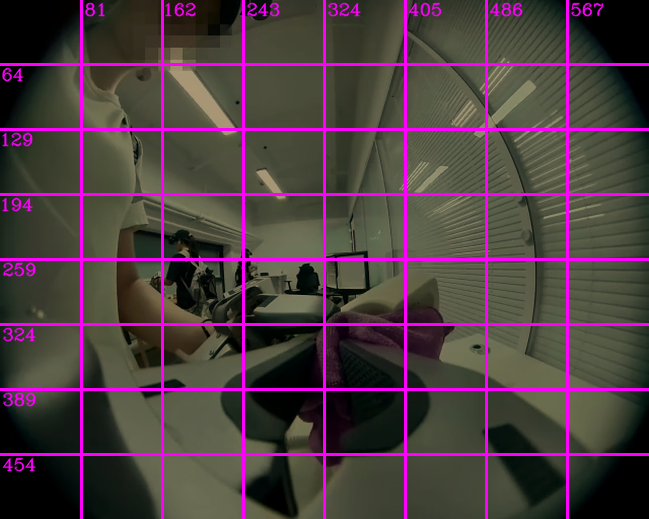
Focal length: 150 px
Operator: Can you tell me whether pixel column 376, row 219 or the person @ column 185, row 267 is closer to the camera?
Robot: The person @ column 185, row 267.
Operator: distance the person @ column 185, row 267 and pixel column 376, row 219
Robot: 2.05 m.
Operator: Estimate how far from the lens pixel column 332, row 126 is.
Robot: 2.07 m.
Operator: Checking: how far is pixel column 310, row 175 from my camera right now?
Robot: 3.65 m.
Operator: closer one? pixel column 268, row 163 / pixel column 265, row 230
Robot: Pixel column 268, row 163.
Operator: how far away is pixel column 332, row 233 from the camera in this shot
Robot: 4.42 m.
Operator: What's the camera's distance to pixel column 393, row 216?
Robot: 1.22 m.
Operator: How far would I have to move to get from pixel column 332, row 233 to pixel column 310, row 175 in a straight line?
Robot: 1.70 m.
